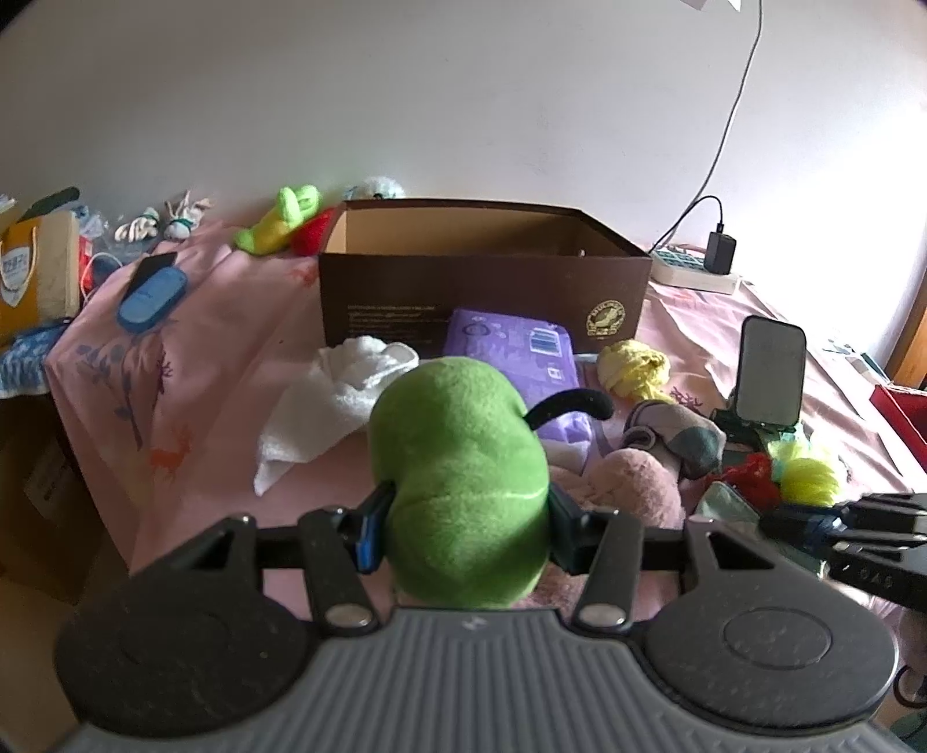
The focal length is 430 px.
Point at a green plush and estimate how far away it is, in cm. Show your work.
Location: (458, 464)
Edge pixels: (395, 494), (548, 471)
Size in pixels = √((548 - 395)² + (494 - 471)²) = 155 px
True size ≈ 4.4 cm
Depth = focal length × true size / size in pixels = 430 × 4.4 / 155 = 12.2 cm
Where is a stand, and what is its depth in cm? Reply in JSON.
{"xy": [774, 377], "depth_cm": 28.2}
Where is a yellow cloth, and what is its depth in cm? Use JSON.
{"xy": [632, 371], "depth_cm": 35.9}
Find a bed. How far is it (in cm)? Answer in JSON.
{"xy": [192, 406], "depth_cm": 37.4}
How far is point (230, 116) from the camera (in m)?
0.624
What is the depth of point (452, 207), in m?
0.520
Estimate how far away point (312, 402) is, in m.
0.272
